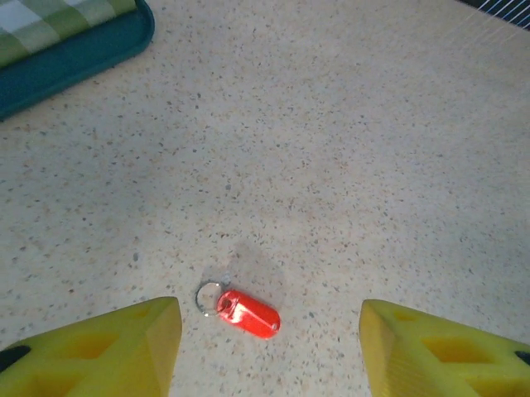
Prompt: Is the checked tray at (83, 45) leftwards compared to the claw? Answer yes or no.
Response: yes

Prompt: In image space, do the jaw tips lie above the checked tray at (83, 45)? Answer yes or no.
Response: no

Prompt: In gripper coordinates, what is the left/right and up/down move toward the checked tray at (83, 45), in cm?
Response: 14.3 centimetres to the left / 6.6 centimetres up

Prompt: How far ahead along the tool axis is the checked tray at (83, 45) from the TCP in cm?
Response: about 19.8 centimetres

